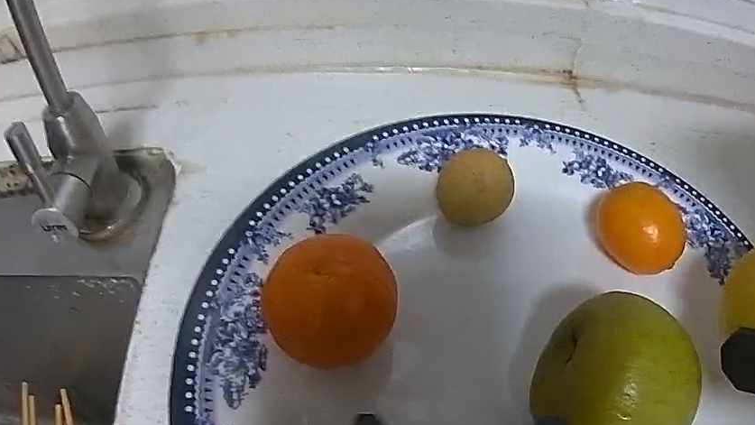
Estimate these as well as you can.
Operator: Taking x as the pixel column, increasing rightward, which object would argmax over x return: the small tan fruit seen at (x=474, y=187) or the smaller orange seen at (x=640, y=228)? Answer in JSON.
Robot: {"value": "the smaller orange"}
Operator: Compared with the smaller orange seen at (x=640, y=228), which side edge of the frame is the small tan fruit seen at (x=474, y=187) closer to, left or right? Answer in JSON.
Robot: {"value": "left"}
